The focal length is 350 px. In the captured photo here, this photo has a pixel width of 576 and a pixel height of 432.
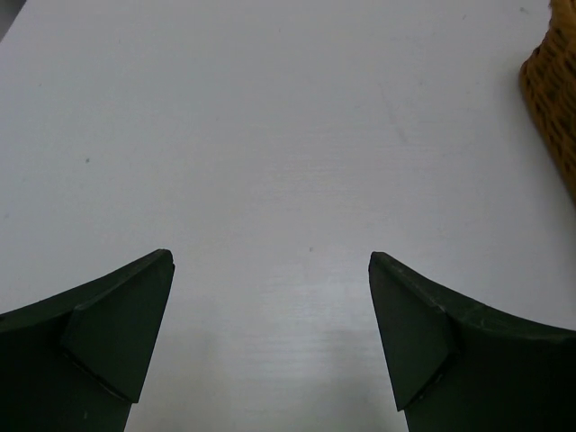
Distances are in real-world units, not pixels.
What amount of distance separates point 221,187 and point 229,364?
11.5 centimetres

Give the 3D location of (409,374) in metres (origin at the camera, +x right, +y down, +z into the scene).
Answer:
(0.037, 0.045, 0.101)

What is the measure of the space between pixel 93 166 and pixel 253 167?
12.1cm

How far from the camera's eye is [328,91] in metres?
0.282

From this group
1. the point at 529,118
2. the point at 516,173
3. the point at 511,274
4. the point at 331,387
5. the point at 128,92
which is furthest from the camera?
the point at 128,92

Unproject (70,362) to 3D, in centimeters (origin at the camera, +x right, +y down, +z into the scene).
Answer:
(-4.9, 3.3, 8.1)

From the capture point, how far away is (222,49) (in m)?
0.320

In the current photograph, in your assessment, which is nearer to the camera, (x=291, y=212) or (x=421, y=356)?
(x=421, y=356)

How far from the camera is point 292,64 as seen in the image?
11.90 inches

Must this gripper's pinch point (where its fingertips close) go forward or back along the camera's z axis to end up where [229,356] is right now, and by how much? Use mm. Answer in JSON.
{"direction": "forward", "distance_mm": 38}

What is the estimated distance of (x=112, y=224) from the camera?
23.5cm

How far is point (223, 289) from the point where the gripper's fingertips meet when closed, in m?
0.068

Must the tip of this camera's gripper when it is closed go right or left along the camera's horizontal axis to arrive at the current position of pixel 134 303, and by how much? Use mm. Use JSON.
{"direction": "left", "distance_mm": 42}

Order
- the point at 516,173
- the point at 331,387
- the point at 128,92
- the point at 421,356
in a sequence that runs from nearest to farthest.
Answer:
the point at 421,356
the point at 331,387
the point at 516,173
the point at 128,92

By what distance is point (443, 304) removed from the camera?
8.7 cm

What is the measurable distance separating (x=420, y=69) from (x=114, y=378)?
0.981 ft

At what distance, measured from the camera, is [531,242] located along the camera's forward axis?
0.677 ft

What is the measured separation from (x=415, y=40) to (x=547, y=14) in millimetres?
122

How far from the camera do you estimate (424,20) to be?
0.321 metres

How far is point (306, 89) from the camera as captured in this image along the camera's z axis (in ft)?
0.936

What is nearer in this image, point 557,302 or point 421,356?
point 421,356

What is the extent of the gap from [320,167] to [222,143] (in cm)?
7.6

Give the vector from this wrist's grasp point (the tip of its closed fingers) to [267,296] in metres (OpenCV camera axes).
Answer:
(-0.002, 0.027, 0.053)

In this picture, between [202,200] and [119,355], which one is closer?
[119,355]

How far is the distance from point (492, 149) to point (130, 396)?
25.6 cm

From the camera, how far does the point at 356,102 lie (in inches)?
10.78

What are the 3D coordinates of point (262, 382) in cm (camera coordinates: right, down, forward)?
(-1.0, 8.3, 18.1)
